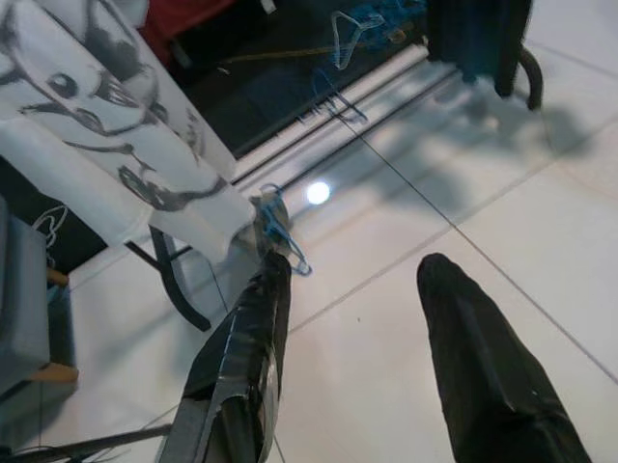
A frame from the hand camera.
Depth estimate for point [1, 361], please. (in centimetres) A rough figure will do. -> Roughly 81 cm.
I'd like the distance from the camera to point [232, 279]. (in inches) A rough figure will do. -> Somewhere near 38 in.
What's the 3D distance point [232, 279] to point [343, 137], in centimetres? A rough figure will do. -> My estimate is 50 cm.
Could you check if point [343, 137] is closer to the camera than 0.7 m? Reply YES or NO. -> NO
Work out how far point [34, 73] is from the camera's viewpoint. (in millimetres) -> It's about 474 mm away.
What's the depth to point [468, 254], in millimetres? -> About 784 mm from the camera.
